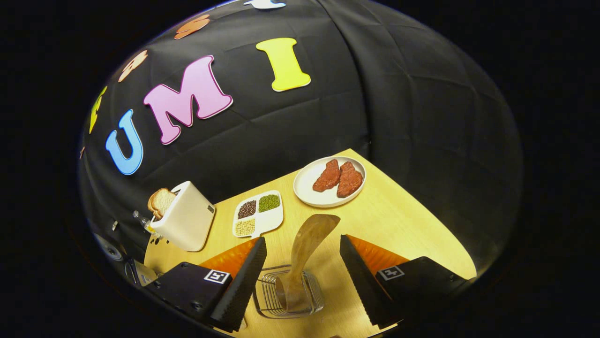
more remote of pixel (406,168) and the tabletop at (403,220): pixel (406,168)
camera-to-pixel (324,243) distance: 0.27m
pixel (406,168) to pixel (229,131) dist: 0.88m
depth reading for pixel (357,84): 0.59m
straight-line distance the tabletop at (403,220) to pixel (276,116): 0.57m
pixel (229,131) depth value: 0.51m
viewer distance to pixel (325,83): 0.55m
